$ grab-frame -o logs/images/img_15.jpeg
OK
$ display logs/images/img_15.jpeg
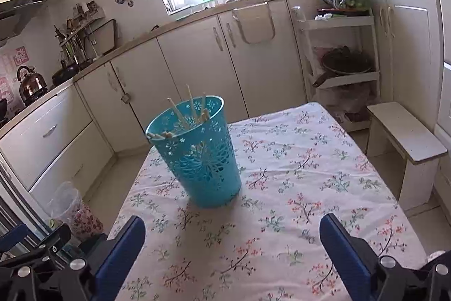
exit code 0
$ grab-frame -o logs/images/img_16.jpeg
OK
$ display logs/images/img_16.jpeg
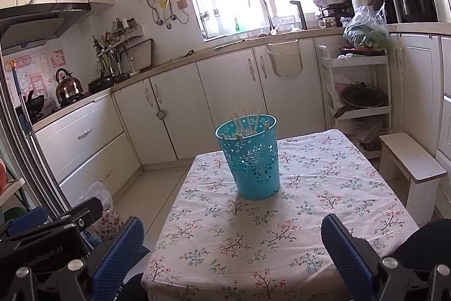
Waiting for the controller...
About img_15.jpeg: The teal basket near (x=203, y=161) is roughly 0.110 meters across.
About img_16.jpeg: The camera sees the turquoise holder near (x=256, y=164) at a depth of 0.431 meters.
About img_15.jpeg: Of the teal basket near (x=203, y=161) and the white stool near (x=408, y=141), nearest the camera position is the teal basket.
